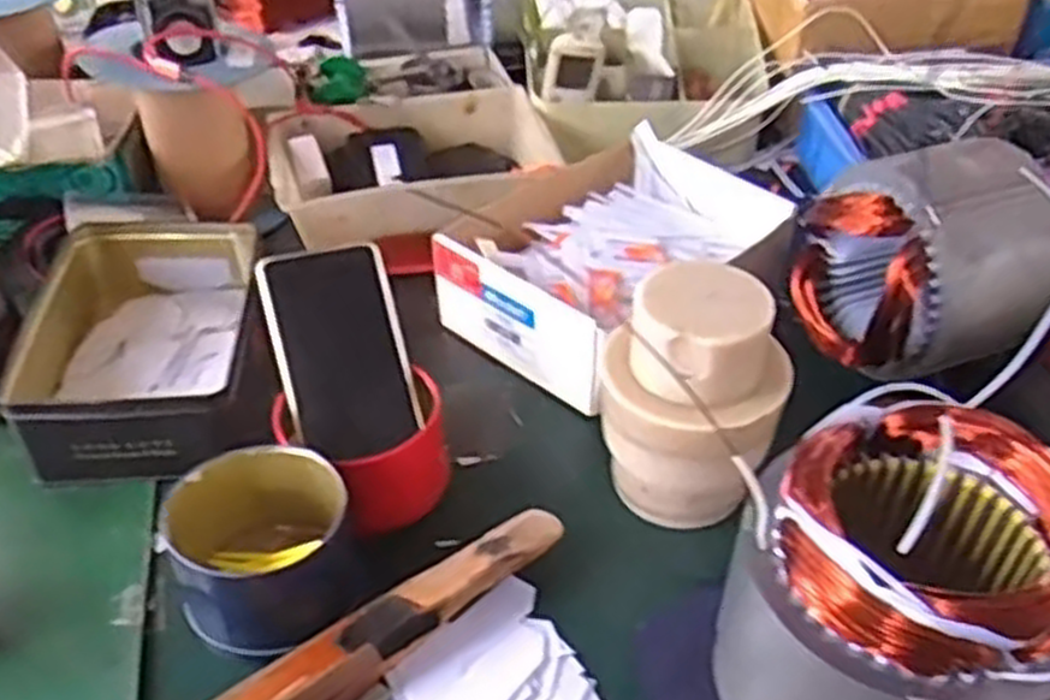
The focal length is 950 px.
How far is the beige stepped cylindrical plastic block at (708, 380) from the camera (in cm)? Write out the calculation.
Edge pixels: (695, 261), (695, 530)
Real size ≈ 16.2 cm
Size in pixels = 530 - 261 = 269 px
Distance = focal length × real size / size in pixels = 950 × 16.2 / 269 = 57.2 cm
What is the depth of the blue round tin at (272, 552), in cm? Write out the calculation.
Edge pixels: (260, 445), (260, 658)
Real size ≈ 12.0 cm
Size in pixels = 658 - 445 = 213 px
Distance = focal length × real size / size in pixels = 950 × 12.0 / 213 = 53.5 cm
